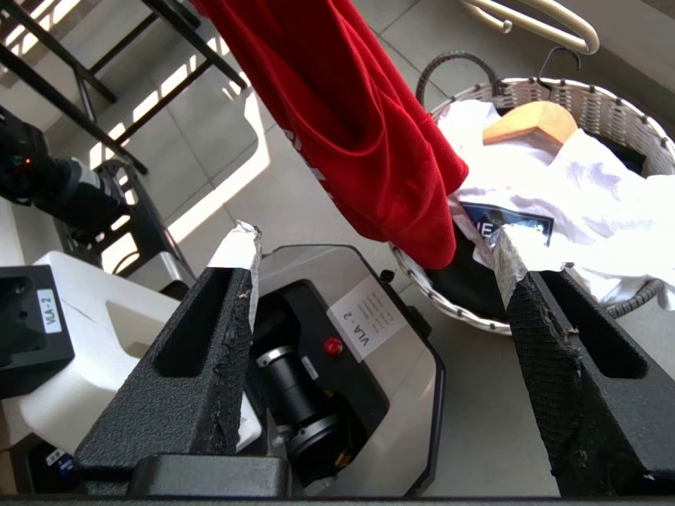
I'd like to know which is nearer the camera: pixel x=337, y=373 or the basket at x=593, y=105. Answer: The basket at x=593, y=105
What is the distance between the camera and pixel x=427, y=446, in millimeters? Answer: About 644 millimeters
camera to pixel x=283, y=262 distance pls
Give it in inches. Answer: About 32.6 inches
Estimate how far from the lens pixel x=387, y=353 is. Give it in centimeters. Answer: About 69.5 centimeters
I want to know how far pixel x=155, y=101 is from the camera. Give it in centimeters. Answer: About 153.3 centimeters
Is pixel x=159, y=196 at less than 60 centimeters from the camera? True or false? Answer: False
